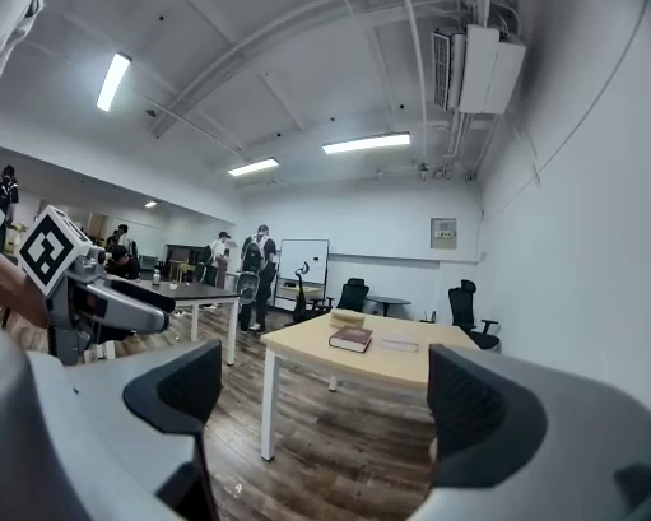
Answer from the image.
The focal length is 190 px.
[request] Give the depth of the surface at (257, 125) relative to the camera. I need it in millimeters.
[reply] 2794 mm
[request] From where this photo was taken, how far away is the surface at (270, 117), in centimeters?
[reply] 261.1 cm
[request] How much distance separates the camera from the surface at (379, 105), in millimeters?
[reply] 2132 mm
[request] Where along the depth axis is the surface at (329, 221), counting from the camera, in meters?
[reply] 3.996 m
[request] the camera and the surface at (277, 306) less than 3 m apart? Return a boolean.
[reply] false
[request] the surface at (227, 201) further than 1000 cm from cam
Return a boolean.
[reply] false
